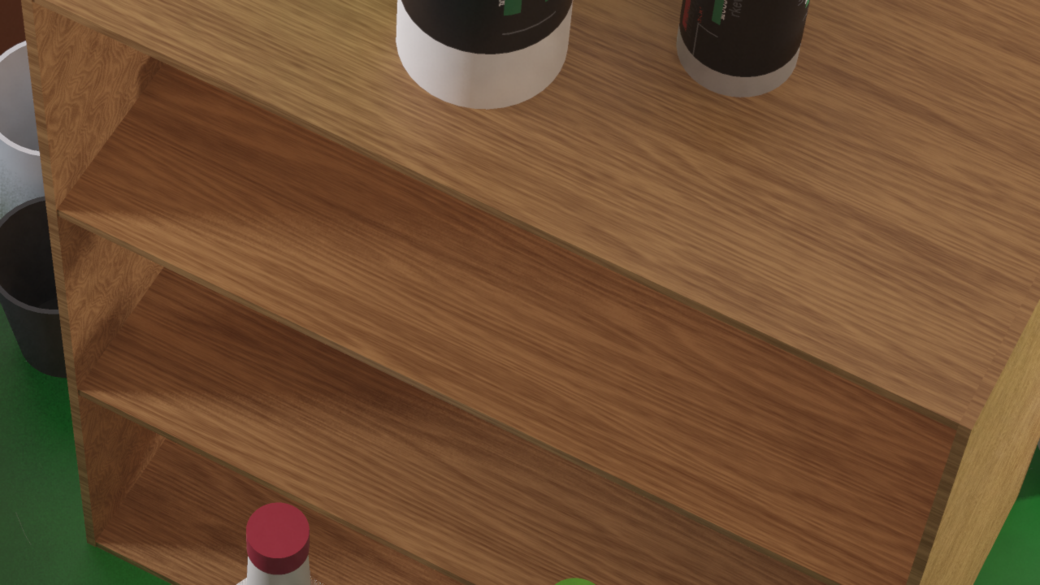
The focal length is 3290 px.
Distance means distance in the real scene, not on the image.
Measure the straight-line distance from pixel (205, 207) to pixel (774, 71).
32 cm

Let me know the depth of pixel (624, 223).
141 cm

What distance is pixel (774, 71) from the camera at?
144 cm

